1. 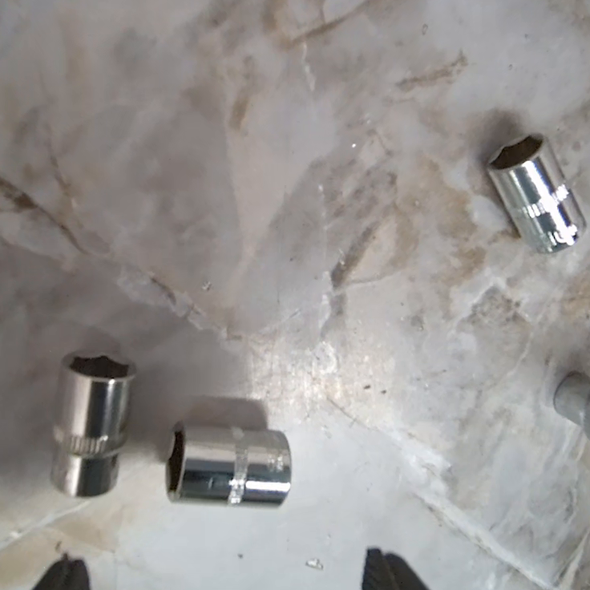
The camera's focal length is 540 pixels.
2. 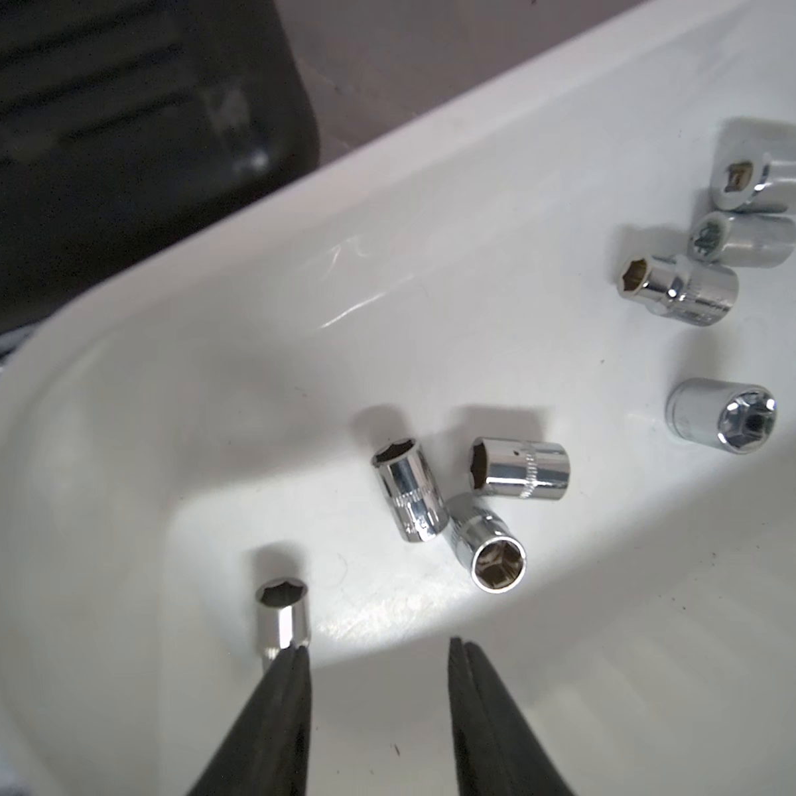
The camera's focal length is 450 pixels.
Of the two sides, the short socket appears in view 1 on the right.
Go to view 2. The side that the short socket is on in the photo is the right.
